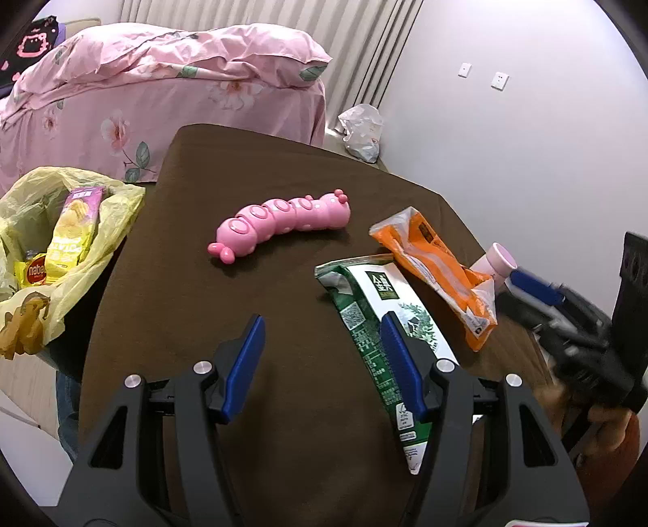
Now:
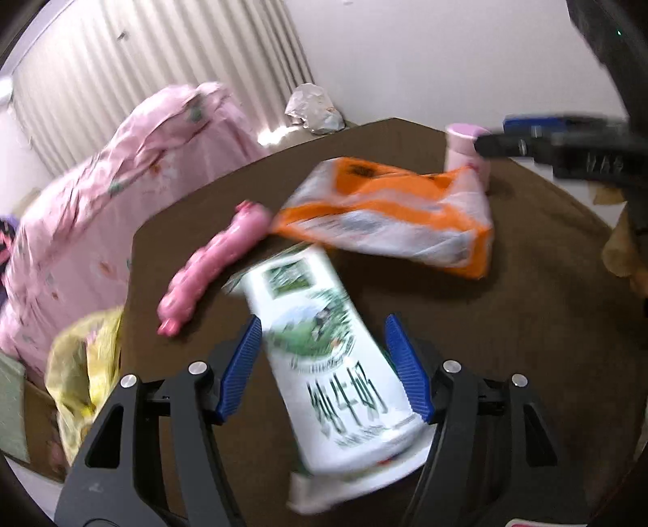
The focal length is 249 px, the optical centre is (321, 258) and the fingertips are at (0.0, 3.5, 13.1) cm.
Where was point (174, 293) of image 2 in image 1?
[244, 224]
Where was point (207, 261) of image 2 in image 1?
[286, 216]
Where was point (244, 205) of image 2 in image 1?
[338, 194]
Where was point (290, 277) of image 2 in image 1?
[386, 285]
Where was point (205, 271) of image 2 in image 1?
[279, 224]
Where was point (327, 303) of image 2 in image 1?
[415, 315]
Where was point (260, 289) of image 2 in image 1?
[367, 285]
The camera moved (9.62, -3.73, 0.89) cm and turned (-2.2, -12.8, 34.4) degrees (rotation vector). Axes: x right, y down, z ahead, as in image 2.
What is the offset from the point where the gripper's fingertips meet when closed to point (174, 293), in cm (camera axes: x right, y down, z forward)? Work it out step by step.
Same point in image 1: (244, 224)
Lens distortion: too large to triangulate
Estimated depth ≈ 17.6 cm
Right of the camera ≈ -12.0 cm
Down from the camera ≈ 2.8 cm
Offset = (right, down, depth) − fingertips = (-12.0, 2.8, 17.6) − (0.0, 3.5, 13.1) = (-12.0, -0.7, 4.5) cm
Is that point where the fingertips would close? no
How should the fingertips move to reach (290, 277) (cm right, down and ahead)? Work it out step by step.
Same point in image 1: (386, 285)
Lens distortion: small
Corrected for the turn = (386, 285) rotated by (2.2, 12.8, -34.4) degrees = (448, 215)
Shift in x = 448 − 290 = 158 px
Pixels from centre = 448 − 321 = 127 px
Depth = (focal length × move right − pixels from centre × move ahead) / shift = (249 × 9.62 − 127 × 0.89) / 158 = (2395.38 − 113.03) / 158 = 2282.35 / 158 = 14.4 cm
Right of the camera = (x − centre x) × depth / focal length = (290 − 321) × 14.4 / 249 = -1.8 cm
Down from the camera = (y − centre y) × depth / focal length = (277 − 258) × 14.4 / 249 = 1.1 cm
Offset = (right, down, depth) − fingertips = (-1.8, 1.1, 14.4) − (0.0, 3.5, 13.1) = (-1.8, -2.4, 1.3) cm
Is that point where the fingertips would close? no
